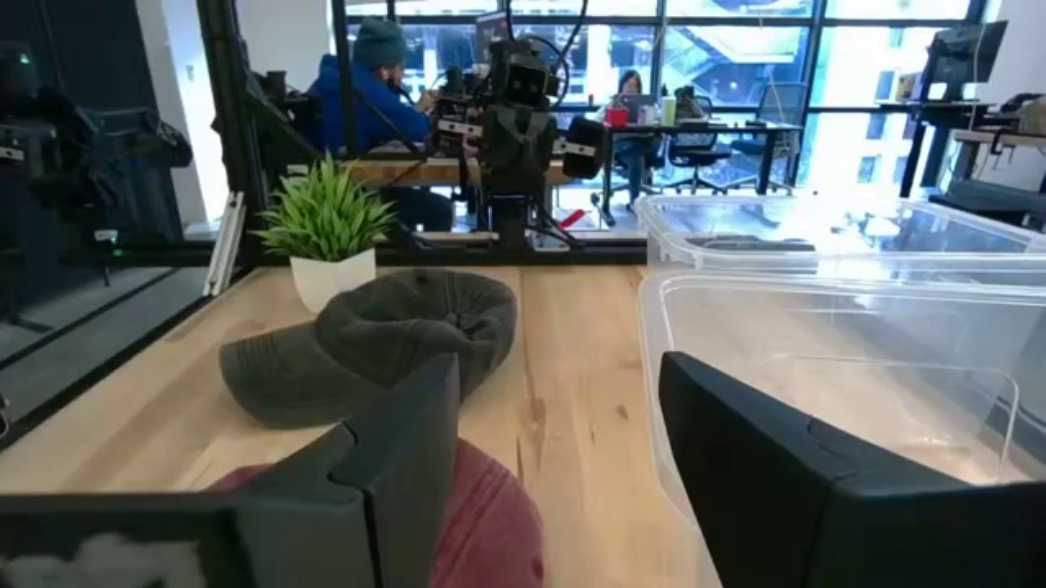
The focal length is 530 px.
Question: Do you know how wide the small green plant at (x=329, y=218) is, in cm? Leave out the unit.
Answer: 10.5

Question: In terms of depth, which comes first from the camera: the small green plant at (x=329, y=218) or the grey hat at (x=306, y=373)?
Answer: grey hat

